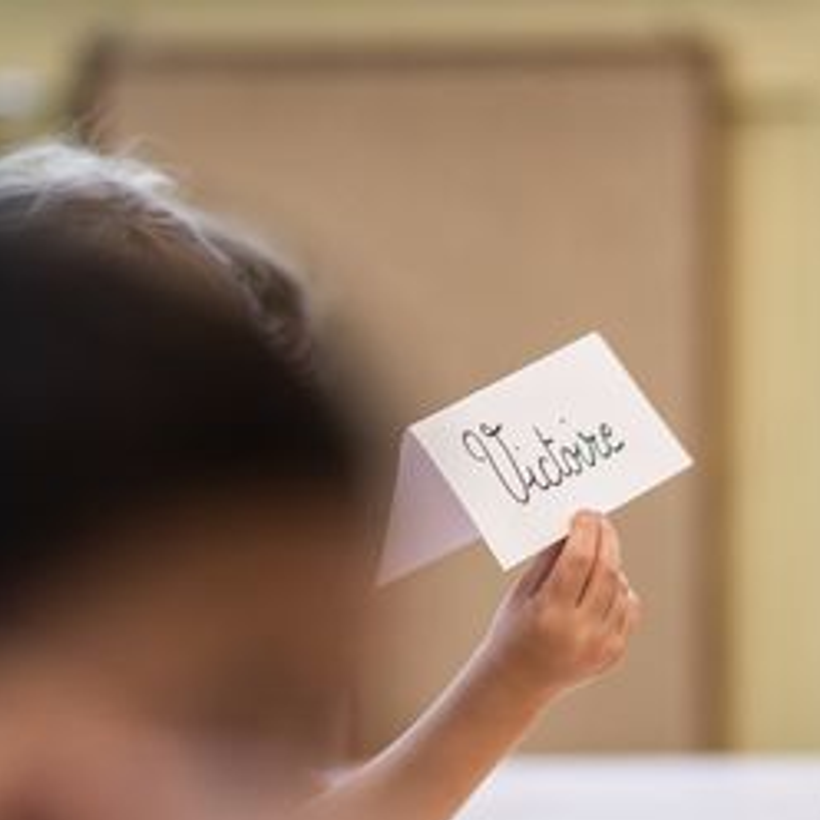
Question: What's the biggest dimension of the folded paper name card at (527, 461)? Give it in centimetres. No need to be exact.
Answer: 17

